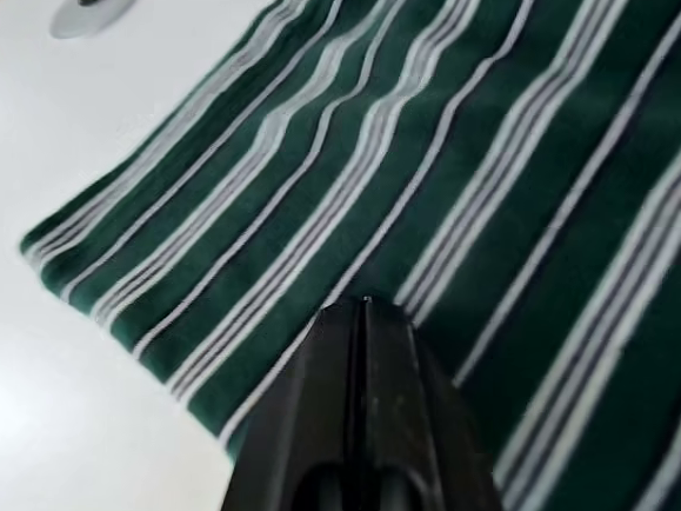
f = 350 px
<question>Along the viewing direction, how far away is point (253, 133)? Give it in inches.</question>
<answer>5.3 inches</answer>
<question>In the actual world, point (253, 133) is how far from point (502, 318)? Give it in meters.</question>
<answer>0.105 meters</answer>
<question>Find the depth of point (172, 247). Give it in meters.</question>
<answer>0.122 meters</answer>
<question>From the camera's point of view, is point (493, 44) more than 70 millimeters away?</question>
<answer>Yes</answer>
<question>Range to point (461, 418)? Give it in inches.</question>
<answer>2.4 inches</answer>
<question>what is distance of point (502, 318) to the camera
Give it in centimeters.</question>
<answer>8.7 centimeters</answer>
